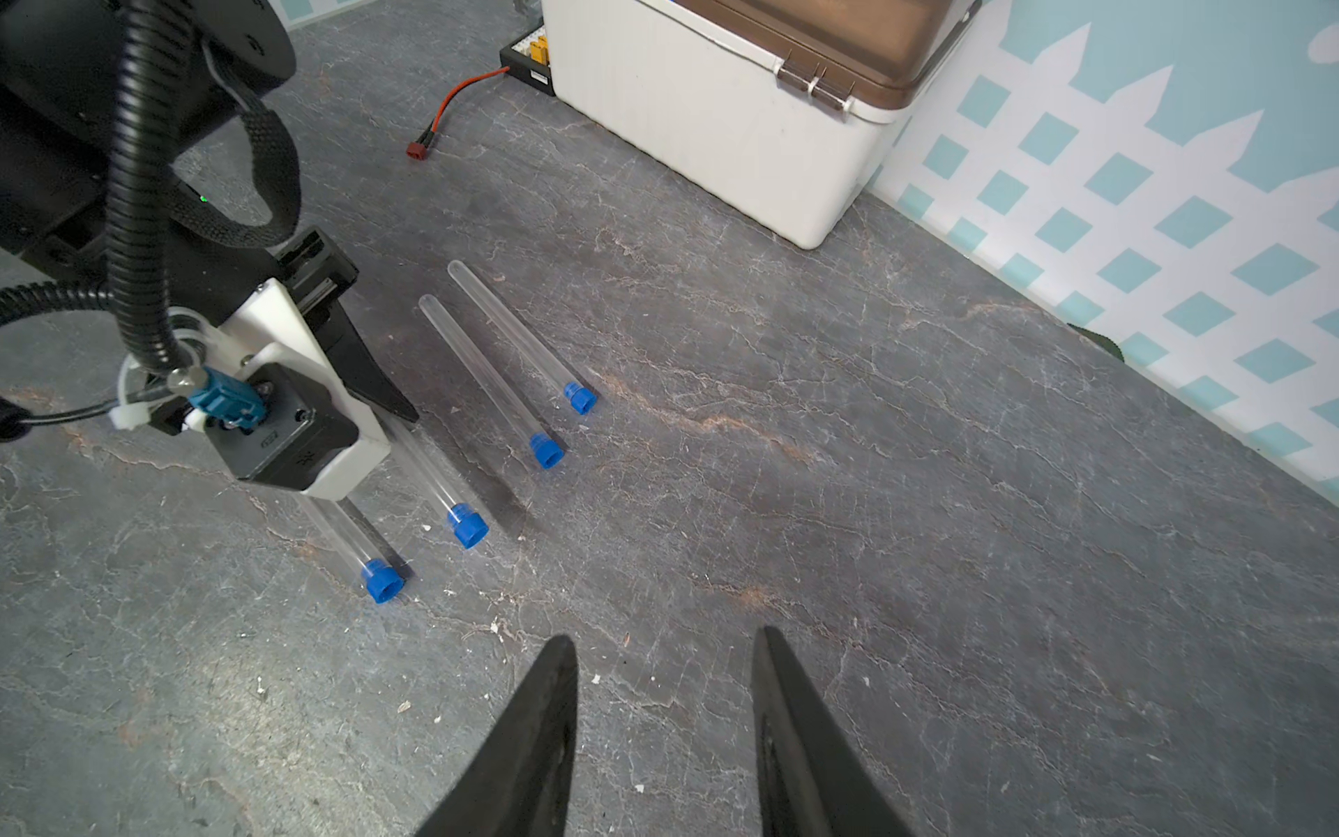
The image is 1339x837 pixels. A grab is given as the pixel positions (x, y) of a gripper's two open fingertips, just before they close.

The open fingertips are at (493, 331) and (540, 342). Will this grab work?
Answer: No

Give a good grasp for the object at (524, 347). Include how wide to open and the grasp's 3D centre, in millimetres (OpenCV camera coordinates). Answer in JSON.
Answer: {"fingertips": [[497, 351], [535, 323]], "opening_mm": 36, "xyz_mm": [-107, -49, 355]}

